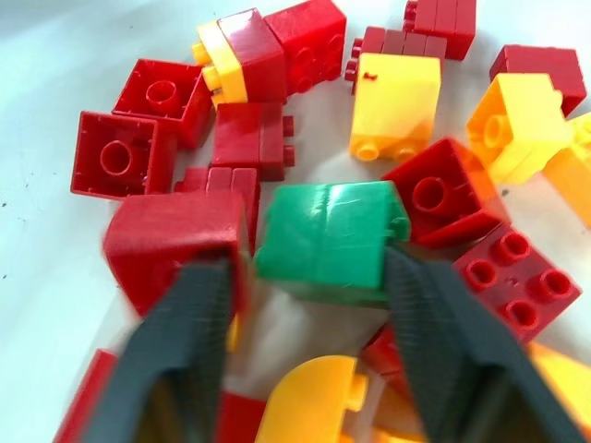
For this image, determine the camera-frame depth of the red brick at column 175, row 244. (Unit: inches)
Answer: 3.5
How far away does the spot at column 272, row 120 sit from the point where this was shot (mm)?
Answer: 146
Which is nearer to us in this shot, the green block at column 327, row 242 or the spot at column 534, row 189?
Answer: green block at column 327, row 242
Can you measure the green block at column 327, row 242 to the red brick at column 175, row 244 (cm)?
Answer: 4.0
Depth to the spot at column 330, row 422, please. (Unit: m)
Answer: 0.090
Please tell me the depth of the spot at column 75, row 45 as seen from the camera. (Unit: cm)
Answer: 19.0
